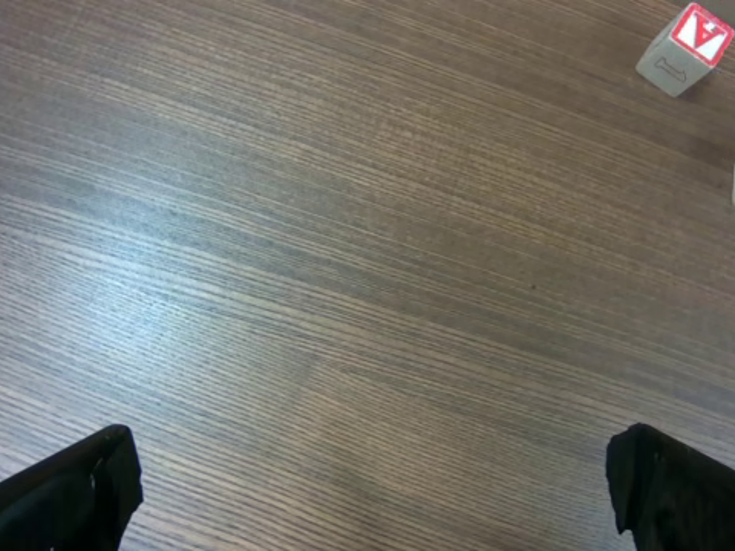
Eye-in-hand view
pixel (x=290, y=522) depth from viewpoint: 22.3 centimetres
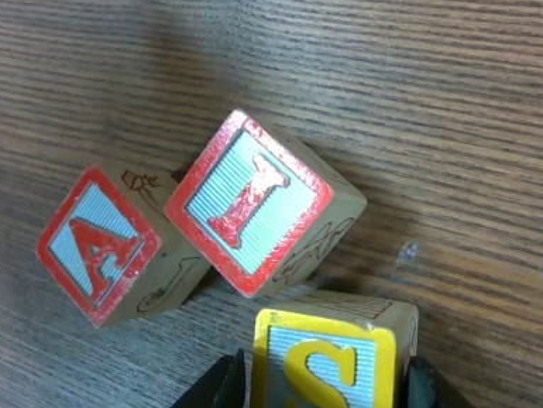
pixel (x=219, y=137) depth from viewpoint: 10.1 centimetres
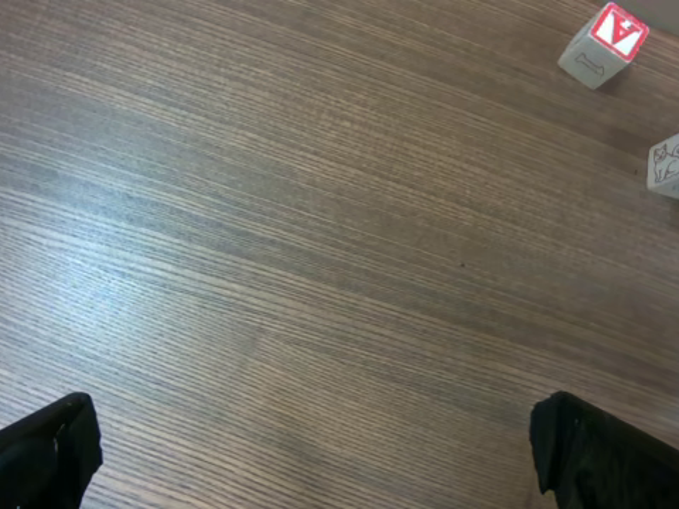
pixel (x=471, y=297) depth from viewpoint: 25.6 centimetres
